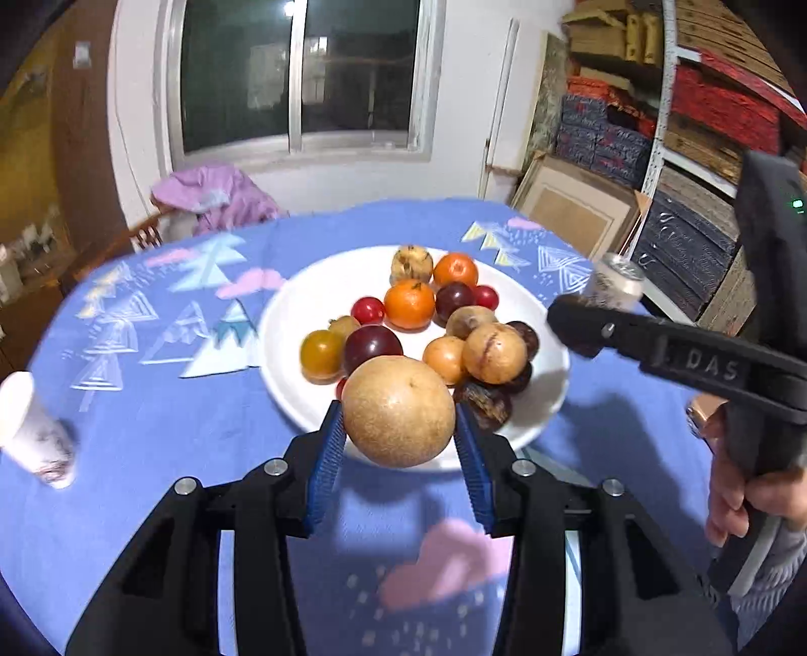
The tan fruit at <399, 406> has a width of 4 centimetres.
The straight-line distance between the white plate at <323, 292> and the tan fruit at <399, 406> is 21 centimetres.
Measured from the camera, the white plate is 30 centimetres away.
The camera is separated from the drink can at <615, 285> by 26 centimetres.
